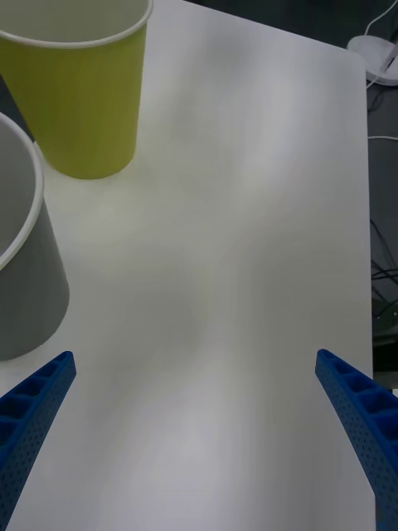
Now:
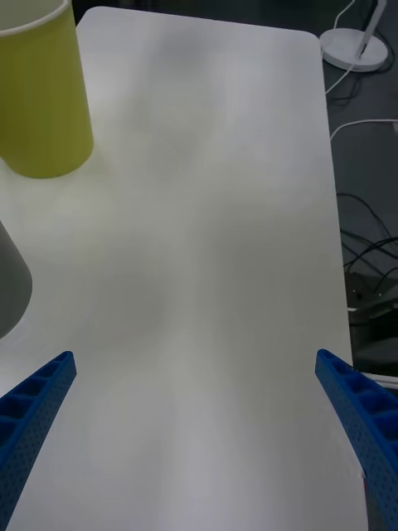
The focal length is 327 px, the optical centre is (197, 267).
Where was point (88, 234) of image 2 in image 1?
[128, 245]
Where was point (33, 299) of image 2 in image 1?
[70, 310]
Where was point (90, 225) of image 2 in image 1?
[131, 236]
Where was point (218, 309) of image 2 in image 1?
[254, 341]
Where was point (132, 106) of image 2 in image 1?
[177, 109]
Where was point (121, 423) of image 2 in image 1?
[155, 449]
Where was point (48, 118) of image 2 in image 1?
[105, 123]
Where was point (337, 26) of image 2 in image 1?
[367, 33]
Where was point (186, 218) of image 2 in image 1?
[227, 240]
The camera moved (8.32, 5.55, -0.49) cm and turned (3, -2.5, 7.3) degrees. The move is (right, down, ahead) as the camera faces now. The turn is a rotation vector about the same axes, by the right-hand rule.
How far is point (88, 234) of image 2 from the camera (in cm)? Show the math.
In image 1: (128, 245)
Lens distortion: small
Corrected for the turn = (128, 245) rotated by (-3, 2.5, -7.3) degrees = (142, 270)
Shift in x = 142 − 88 = 54 px
Pixels from centre = 142 − 197 = -55 px
Depth = (focal length × move right − pixels from centre × move ahead) / shift = (327 × 8.32 − (-55) × (-0.49)) / 54 = (2720.64 − 26.95) / 54 = 2693.69 / 54 = 49.9 cm
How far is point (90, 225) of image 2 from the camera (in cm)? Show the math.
In image 1: (131, 236)
Lens distortion: small
Corrected for the turn = (131, 236) rotated by (-3, 2.5, -7.3) degrees = (144, 261)
Shift in x = 144 − 90 = 54 px
Pixels from centre = 144 − 197 = -53 px
Depth = (focal length × move right − pixels from centre × move ahead) / shift = (327 × 8.32 − (-53) × (-0.49)) / 54 = (2720.64 − 25.97) / 54 = 2694.67 / 54 = 49.9 cm
